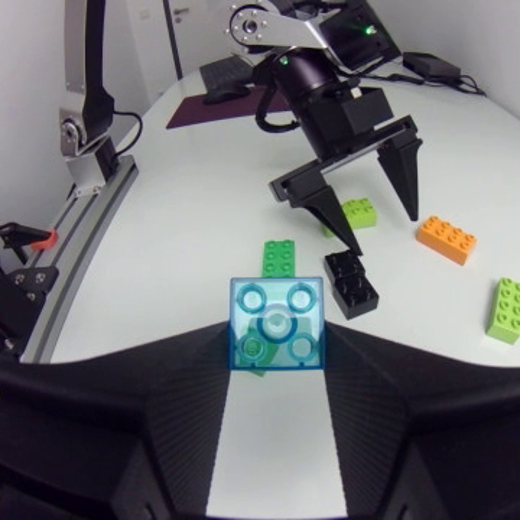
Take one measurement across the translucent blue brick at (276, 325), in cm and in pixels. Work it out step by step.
Physical size: about 3.0 cm
Edge pixels: (276, 279), (276, 369)
Apparent size = 369 - 279 = 90 px
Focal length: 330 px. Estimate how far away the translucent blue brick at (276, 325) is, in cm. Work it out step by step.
Distance from the camera = focal length * physical size / apparent size = 330 * 3.0 / 90 = 11.0 cm
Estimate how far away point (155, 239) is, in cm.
39.9
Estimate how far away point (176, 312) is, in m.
0.310
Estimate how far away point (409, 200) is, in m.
0.310
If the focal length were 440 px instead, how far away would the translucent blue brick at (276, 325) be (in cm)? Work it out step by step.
Distance from the camera = focal length * physical size / apparent size = 440 * 3.0 / 90 = 14.7 cm
